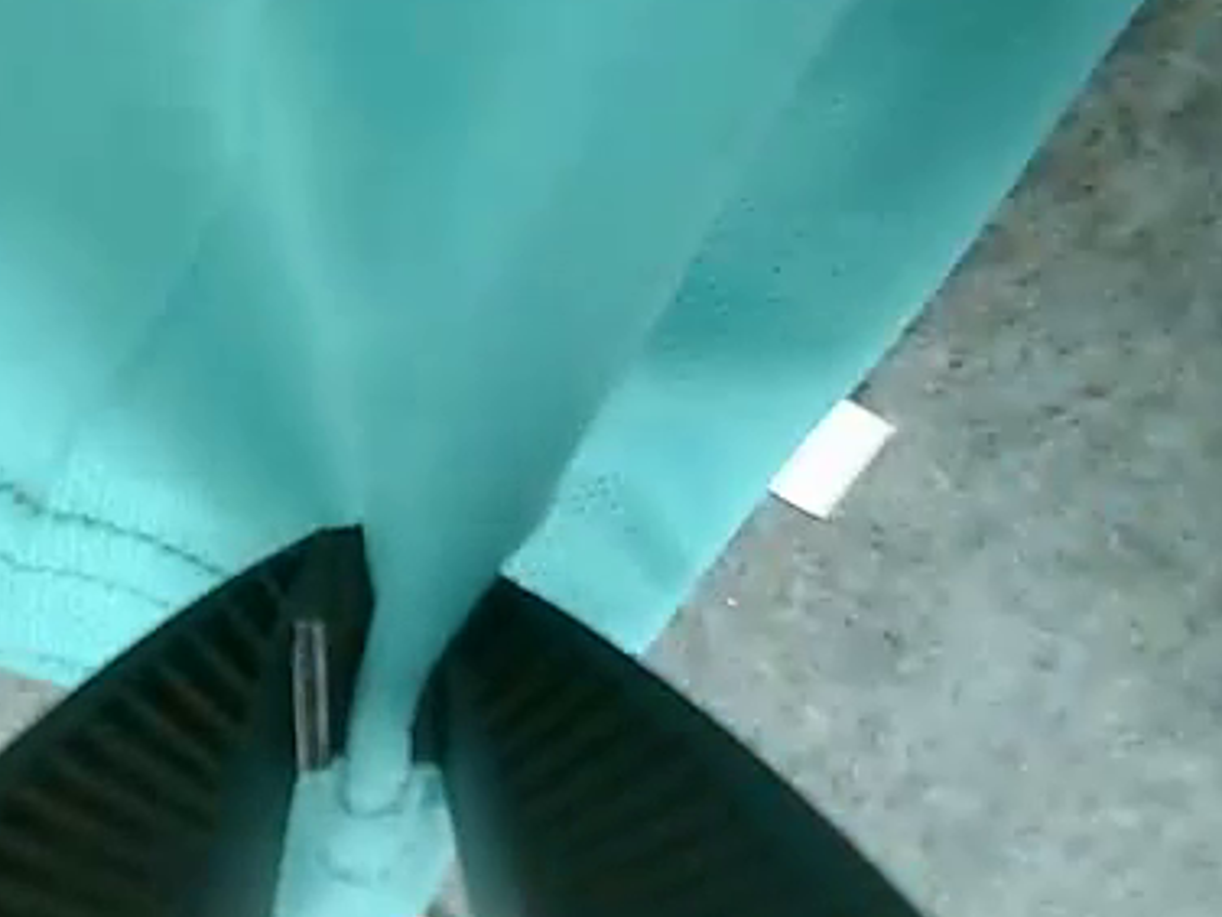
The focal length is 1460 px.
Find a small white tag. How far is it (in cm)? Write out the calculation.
Pixel: (817, 476)
Opposite edges: (795, 505), (868, 410)
Span in the image = sqrt((868 - 795)^2 + (505 - 410)^2) = 120 px
Actual span ≈ 1.4 cm
Depth = focal length * actual span / span in the image = 1460 * 1.4 / 120 = 17.0 cm
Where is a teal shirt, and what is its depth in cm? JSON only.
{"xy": [125, 63], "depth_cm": 13.2}
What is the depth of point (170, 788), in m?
0.098
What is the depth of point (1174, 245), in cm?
16.4
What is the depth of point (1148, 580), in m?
0.186
